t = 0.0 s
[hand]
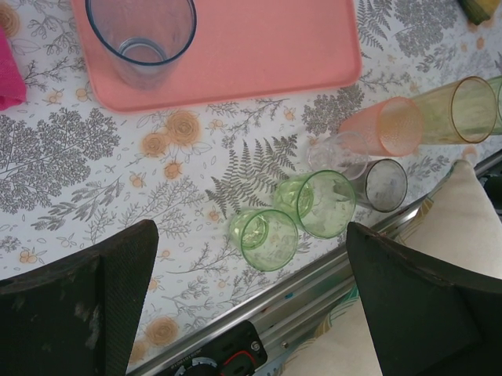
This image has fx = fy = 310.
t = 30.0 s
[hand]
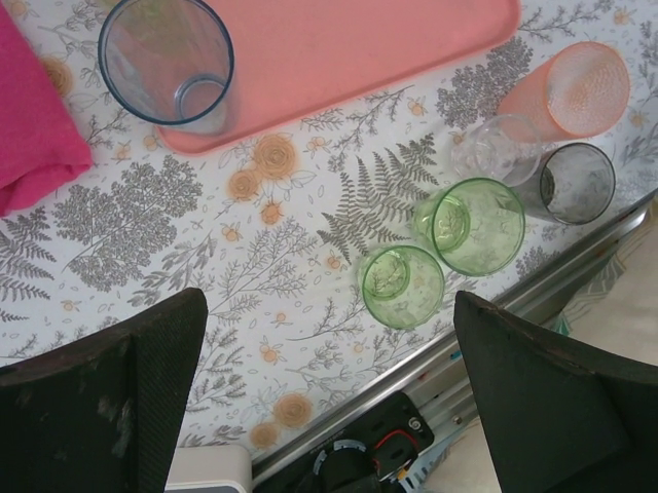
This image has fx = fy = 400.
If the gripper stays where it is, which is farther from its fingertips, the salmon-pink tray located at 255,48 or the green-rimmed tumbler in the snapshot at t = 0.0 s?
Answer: salmon-pink tray
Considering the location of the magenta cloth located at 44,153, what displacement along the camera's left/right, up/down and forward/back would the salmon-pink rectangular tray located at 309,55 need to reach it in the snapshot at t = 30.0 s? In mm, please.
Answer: 233 left; 105 down; 42 back
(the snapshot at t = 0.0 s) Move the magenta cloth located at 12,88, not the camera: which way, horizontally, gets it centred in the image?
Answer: right
